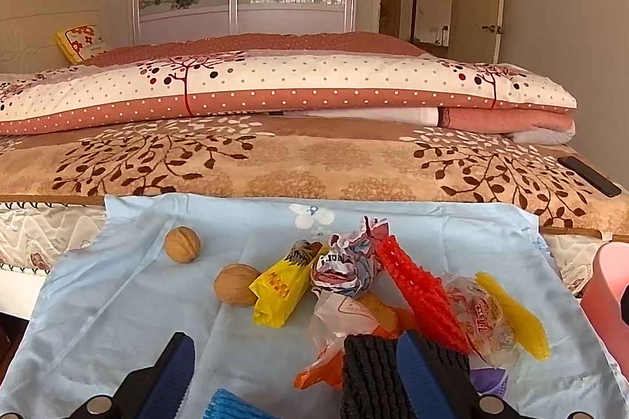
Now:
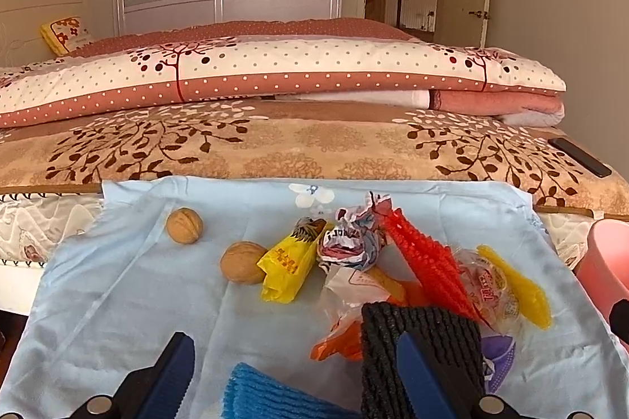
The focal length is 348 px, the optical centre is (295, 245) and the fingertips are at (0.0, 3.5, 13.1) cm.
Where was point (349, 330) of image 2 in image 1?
[333, 360]
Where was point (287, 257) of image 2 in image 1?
[280, 281]
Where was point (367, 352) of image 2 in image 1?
[348, 385]
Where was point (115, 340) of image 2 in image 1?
[109, 355]
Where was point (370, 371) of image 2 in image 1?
[349, 404]
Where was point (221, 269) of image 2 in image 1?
[215, 290]
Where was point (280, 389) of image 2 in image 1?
[259, 417]
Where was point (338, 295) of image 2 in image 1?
[326, 323]
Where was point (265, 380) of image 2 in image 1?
[244, 408]
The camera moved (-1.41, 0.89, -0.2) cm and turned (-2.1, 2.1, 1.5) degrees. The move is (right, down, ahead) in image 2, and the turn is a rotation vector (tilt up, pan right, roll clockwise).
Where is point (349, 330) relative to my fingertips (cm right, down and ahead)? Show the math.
Same point in image 1: (333, 360)
Lens distortion: small
With the camera's turn undone = (333, 360) rotated by (2.1, -2.1, -1.5) degrees = (323, 345)
Parallax in x = 323 − 349 = -26 px
Pixels from centre = 323 − 295 = 28 px
Depth = (focal length × move right − pixels from centre × move ahead) / parallax = (348 × (-1.41) − 28 × (-0.2)) / (-26) = (-490.68 − (-5.6)) / (-26) = -485.08 / (-26) = 18.7 cm
Right of the camera ≈ 3.0 cm
Down from the camera ≈ 4.7 cm
Offset = (right, down, depth) − fingertips = (3.0, 4.7, 18.7) − (0.0, 3.5, 13.1) = (3.0, 1.2, 5.6) cm
Would closing now pinch that exact spot? no
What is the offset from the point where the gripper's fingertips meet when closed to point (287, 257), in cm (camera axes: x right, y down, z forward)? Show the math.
Same point in image 1: (280, 281)
Lens distortion: small
With the camera's turn undone = (280, 281) rotated by (2.1, -2.1, -1.5) degrees = (268, 269)
Parallax in x = 268 − 287 = -19 px
Pixels from centre = 268 − 295 = -27 px
Depth = (focal length × move right − pixels from centre × move ahead) / parallax = (348 × (-1.41) − (-27) × (-0.2)) / (-19) = (-490.68 − 5.4) / (-19) = -496.08 / (-19) = 26.1 cm
Right of the camera = (x − centre x) × depth / focal length = (287 − 295) × 26.1 / 348 = -0.6 cm
Down from the camera = (y − centre y) × depth / focal length = (257 − 245) × 26.1 / 348 = 0.9 cm
Offset = (right, down, depth) − fingertips = (-0.6, 0.9, 26.1) − (0.0, 3.5, 13.1) = (-0.6, -2.6, 13.0) cm
Would closing now pinch that exact spot? no
